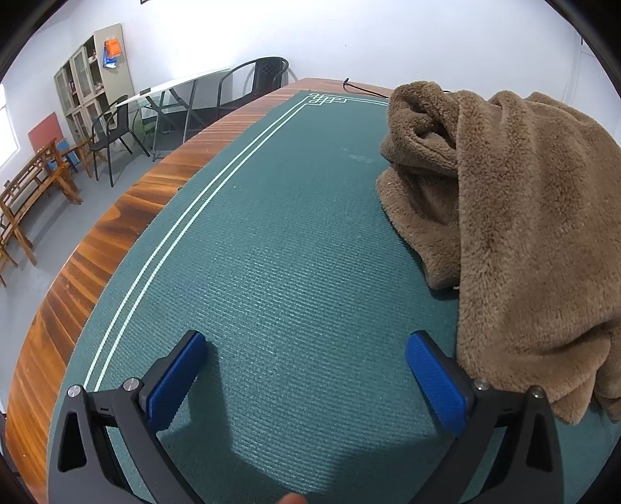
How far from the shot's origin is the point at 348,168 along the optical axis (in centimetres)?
19.7

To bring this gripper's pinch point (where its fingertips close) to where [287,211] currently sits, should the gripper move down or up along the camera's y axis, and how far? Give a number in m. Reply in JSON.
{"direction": "up", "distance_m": 0.071}

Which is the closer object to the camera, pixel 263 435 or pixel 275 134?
pixel 263 435

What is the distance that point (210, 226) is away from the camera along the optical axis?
0.15 meters

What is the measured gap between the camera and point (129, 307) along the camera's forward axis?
0.374 ft

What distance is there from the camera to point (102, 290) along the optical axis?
0.395 ft

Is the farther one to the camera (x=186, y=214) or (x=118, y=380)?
(x=186, y=214)

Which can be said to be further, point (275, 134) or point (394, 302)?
point (275, 134)

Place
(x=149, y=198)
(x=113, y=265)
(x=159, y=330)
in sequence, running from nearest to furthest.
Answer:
1. (x=159, y=330)
2. (x=113, y=265)
3. (x=149, y=198)

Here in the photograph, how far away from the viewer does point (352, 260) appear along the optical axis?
0.446 feet

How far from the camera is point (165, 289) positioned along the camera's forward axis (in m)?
0.12

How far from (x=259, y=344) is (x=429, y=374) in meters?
0.08

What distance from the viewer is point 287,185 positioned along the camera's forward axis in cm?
18.1

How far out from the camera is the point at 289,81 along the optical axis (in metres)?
1.43

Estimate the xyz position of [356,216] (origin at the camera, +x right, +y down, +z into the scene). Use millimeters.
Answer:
(34, -32, 158)

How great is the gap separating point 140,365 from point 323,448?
0.10m

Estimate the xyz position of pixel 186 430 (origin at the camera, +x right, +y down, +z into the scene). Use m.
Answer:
(-0.054, 0.074, 0.077)

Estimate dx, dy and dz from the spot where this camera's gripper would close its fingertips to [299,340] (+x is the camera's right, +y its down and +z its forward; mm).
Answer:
(-3, 1, -23)

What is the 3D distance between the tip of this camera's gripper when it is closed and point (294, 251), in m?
0.04

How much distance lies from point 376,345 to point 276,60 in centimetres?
193.0

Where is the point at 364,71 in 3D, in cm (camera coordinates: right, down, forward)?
(40.3, -133.9, 121.6)

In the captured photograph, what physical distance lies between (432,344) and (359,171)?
158 millimetres

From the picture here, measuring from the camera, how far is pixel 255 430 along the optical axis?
0.08m

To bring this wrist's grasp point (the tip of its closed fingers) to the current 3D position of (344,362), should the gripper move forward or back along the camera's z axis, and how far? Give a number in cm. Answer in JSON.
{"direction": "back", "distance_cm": 3.0}

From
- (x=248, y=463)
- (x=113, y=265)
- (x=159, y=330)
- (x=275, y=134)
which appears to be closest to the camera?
(x=248, y=463)

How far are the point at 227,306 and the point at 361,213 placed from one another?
0.11m

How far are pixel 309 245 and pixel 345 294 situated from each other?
0.126ft
